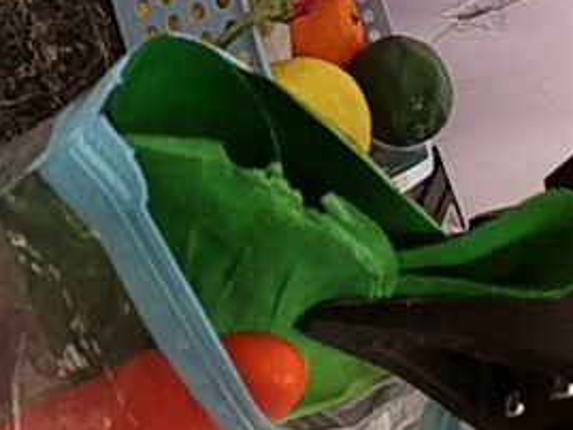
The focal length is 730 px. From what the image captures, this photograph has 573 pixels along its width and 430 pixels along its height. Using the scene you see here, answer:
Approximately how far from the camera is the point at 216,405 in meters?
0.114

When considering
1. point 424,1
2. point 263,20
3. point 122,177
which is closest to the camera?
point 122,177

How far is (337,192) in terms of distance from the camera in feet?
0.451

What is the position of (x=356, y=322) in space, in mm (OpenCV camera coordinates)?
(12, 19, 126)

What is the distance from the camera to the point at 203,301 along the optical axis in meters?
0.119

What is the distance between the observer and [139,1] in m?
0.355

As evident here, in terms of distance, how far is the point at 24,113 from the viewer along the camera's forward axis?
0.996 feet

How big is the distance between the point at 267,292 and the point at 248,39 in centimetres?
22.8

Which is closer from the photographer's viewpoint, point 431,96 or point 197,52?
point 197,52

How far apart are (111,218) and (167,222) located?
0.013 meters

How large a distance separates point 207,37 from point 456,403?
226mm

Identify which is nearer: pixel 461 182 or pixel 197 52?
pixel 197 52

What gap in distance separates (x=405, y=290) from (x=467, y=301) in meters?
0.013

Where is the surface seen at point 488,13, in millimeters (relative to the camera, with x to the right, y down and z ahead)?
(215, -201, 723)

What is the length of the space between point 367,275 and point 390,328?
0.012 m

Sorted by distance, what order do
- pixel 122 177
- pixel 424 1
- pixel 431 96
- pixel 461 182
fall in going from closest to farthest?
pixel 122 177
pixel 431 96
pixel 424 1
pixel 461 182

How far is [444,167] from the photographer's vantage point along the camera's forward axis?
0.813m

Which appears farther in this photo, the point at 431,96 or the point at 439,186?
the point at 439,186

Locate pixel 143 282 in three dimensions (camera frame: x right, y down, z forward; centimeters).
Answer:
(-2.1, 1.0, 10.8)

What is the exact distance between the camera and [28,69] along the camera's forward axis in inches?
12.20

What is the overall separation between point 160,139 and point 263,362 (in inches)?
1.55

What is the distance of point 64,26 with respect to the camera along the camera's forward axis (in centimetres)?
33.7

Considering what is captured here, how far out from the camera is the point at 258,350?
116 mm
